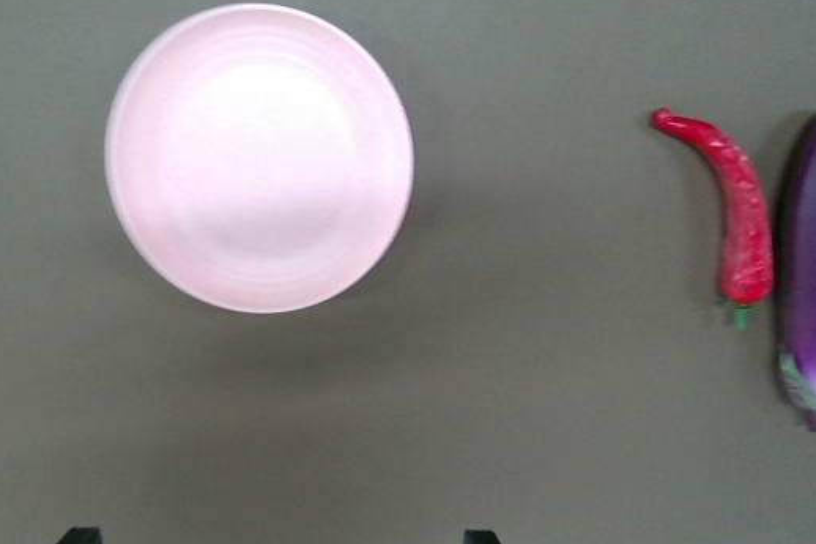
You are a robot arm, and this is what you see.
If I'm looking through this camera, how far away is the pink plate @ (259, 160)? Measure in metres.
approximately 0.412 metres

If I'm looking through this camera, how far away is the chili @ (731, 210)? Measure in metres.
approximately 0.430 metres

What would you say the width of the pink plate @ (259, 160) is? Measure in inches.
approximately 7.8 inches

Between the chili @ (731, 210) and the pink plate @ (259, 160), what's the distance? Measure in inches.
approximately 13.2 inches

